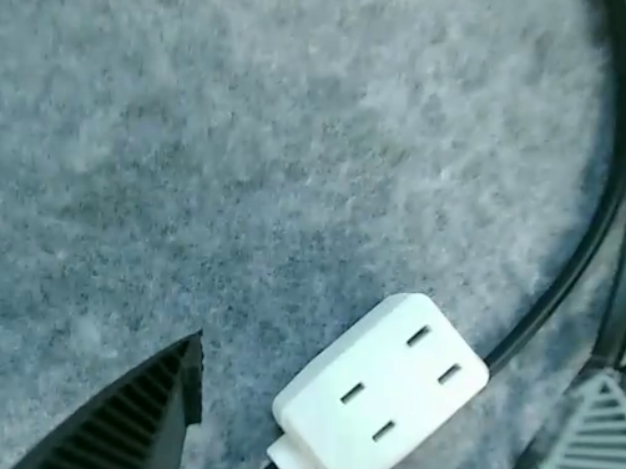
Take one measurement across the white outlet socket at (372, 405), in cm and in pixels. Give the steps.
Physical size: about 3.4 cm
Endpoints: (324, 349), (411, 450)
Size in the image = sqrt((411 - 324)^2 + (450 - 349)^2) = 133 px
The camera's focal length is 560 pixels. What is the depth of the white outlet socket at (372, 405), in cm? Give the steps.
Distance = focal length * physical size / size in the image = 560 * 3.4 / 133 = 14.3 cm
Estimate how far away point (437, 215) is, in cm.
16.0
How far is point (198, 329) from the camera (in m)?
0.176
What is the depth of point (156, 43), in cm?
20.0
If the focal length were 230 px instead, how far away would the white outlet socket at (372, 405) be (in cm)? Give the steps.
Distance = focal length * physical size / size in the image = 230 * 3.4 / 133 = 5.9 cm
